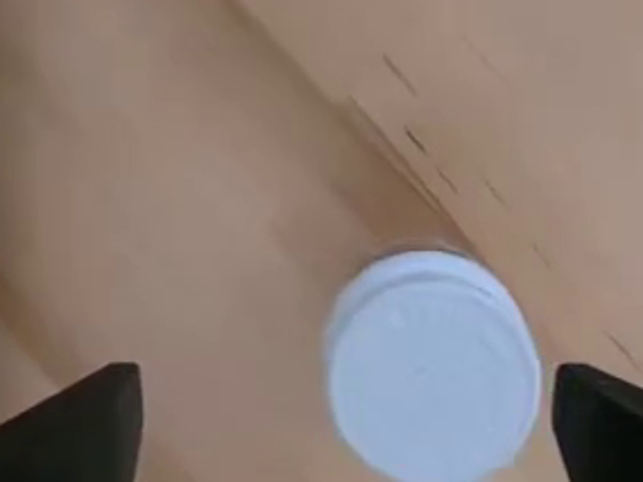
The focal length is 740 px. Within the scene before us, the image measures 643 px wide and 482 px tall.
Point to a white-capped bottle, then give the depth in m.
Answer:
(433, 365), 0.148 m

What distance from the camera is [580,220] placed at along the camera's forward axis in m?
0.23

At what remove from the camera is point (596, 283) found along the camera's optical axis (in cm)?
23.4

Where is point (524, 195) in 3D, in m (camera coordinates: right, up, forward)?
(0.063, 0.014, 0.235)

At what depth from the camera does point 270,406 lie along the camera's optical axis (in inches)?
9.72

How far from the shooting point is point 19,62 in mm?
247

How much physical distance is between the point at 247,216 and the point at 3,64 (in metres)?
0.10

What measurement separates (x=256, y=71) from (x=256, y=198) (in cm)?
4.1

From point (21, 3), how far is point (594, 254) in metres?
0.21

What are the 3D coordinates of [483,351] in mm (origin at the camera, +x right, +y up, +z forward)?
(32, -22, 147)

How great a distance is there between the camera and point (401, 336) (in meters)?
0.15

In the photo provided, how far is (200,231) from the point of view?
9.66 inches

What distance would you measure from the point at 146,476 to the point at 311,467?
0.06 m

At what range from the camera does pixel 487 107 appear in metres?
0.23

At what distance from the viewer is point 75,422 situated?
81 millimetres
